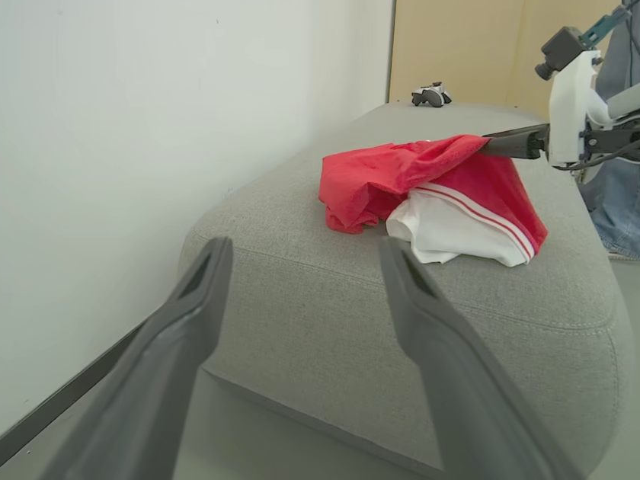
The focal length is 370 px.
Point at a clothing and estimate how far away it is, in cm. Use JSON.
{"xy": [446, 193], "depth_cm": 41.0}
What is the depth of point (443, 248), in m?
0.403
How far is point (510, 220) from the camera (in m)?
0.399
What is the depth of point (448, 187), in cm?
41.3
